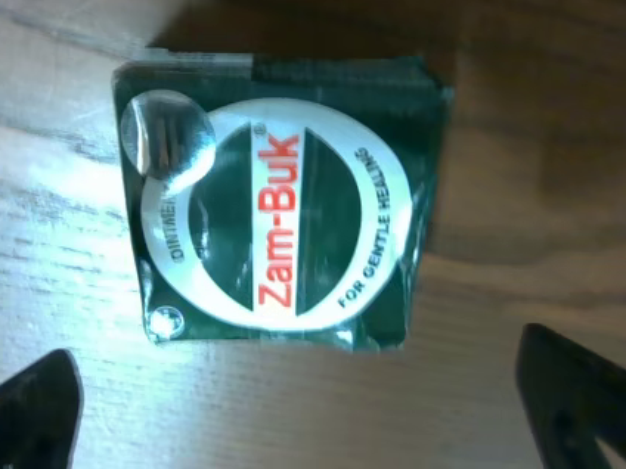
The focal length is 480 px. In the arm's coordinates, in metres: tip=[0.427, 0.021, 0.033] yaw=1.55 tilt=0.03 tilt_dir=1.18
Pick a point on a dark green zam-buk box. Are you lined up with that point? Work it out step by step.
Dark green zam-buk box: pixel (278, 248)
Going straight down, the gripper lands at: (279, 328)
Error right in the picture ~ 0.000 m
Error up in the picture ~ 0.021 m
Picture right, in the arm's axes = (cos(yaw), sin(yaw)) = (cos(1.55), sin(1.55)) = (0.021, 1.000)
Picture up, in the arm's axes = (-sin(yaw), cos(yaw)) = (-1.000, 0.021)
Move = error right * picture right + error up * picture up = 0.000 * (0.021, 1.000) + 0.021 * (-1.000, 0.021) = (-0.021, 0.000) m
New position = tip + move = (0.427, 0.021) + (-0.021, 0.000) = (0.406, 0.021) m
Distance to move = sqrt((-0.021)**2 + 0.000**2) = 0.021 m
Lined up (within 0.02 m)? 0.021 >= 0.02, so no
